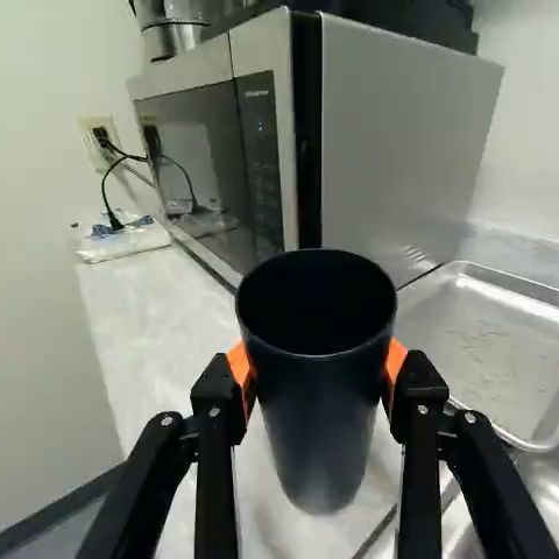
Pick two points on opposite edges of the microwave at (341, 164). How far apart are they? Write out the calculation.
Physical span ≈ 60.6 cm
Endpoints: (136, 115), (472, 196)
Span in the image = √((472 - 136)² + (196 - 115)²) = 346 px
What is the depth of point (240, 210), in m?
0.330
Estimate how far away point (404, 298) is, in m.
0.435
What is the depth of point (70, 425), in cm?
84.6
